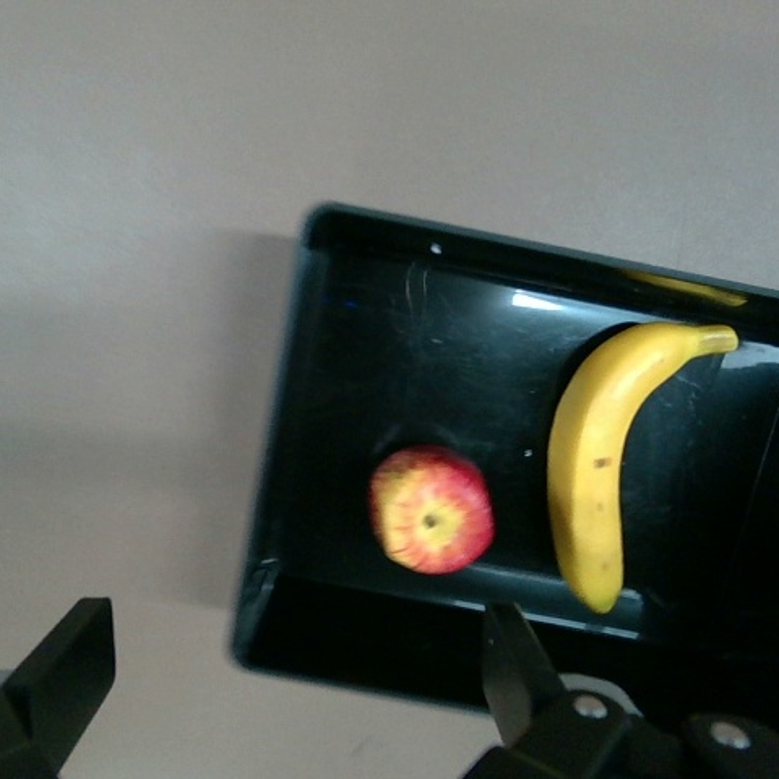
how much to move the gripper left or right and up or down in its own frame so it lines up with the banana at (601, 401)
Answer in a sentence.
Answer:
Aligning the claw with the banana at (601, 401) in gripper coordinates takes 160 millimeters to the right and 42 millimeters up.
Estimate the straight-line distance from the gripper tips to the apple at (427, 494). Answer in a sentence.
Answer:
Right now, the apple at (427, 494) is 191 millimeters from the gripper tips.
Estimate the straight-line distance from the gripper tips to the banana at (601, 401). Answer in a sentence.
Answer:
Right now, the banana at (601, 401) is 259 millimeters from the gripper tips.
